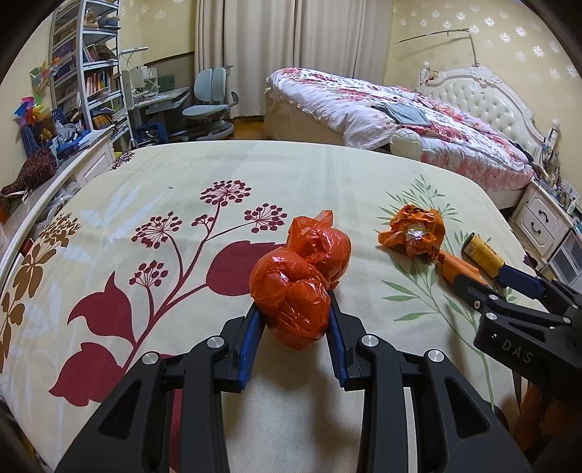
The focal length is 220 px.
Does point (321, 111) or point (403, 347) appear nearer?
point (403, 347)

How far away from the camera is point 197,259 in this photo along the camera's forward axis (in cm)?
16.8

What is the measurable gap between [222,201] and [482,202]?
0.404 metres

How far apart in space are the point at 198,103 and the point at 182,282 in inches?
101.56

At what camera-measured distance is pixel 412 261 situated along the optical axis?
6.87 inches

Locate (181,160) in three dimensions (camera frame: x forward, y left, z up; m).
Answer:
(0.298, 0.172, 0.130)

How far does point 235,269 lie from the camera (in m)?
0.164

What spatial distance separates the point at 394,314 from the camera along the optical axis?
140 mm

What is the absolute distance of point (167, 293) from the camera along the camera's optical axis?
0.473 feet

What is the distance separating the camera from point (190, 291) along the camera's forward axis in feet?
0.484

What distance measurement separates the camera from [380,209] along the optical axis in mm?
225

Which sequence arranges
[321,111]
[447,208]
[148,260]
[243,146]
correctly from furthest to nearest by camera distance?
[321,111] → [243,146] → [447,208] → [148,260]

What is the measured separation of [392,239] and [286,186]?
0.426 ft

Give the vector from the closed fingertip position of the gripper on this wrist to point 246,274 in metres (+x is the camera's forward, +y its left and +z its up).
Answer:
(0.030, 0.034, 0.013)

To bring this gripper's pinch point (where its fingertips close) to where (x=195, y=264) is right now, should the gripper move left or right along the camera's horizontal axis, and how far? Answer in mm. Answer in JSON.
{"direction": "left", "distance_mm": 76}

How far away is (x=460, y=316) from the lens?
0.446 ft

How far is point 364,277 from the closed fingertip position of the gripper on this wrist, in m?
0.064

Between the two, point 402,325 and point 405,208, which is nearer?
point 402,325

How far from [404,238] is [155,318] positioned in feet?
0.654

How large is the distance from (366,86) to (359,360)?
89.62 inches

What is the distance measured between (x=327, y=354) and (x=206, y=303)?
0.284 ft

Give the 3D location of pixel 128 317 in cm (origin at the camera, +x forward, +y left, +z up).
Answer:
(12.5, 12.0, -5.4)

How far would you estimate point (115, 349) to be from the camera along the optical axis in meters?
0.106

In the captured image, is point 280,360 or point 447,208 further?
point 447,208

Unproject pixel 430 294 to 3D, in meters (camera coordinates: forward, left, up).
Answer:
(0.151, -0.110, -0.040)

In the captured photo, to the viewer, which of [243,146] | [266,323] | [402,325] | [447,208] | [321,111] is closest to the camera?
[266,323]

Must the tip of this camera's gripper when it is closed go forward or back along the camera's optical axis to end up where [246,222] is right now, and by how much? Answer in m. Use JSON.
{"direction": "forward", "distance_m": 0.070}
